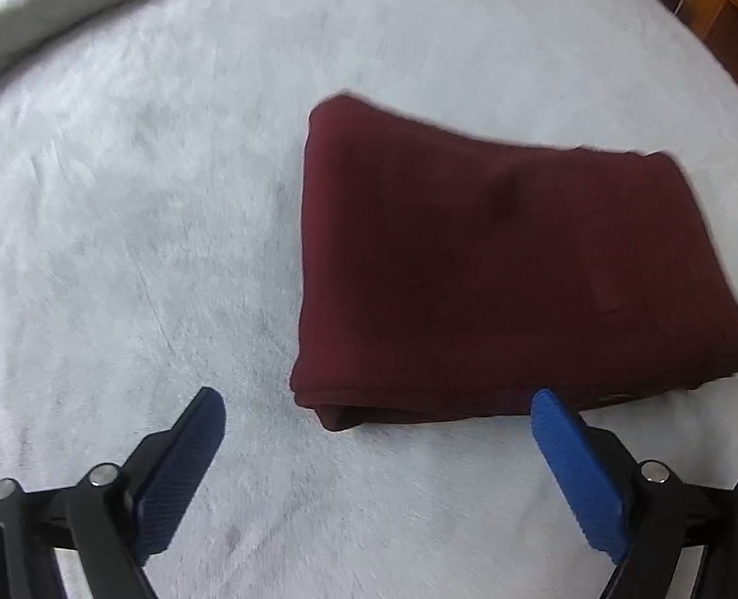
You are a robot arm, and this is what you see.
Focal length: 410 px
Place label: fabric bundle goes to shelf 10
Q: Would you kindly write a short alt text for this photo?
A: A dark red piece of fabric lies on a pale grey surface in front of two blue-padded gripper fingers.
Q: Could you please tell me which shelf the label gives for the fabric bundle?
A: Shelf 10
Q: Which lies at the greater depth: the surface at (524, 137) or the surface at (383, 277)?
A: surface at (524, 137)
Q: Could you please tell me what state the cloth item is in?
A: Neatly folded
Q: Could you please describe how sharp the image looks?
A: The image is somewhat soft and slightly blurry, with little fine detail.
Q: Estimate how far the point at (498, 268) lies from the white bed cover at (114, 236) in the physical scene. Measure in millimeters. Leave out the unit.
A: 268
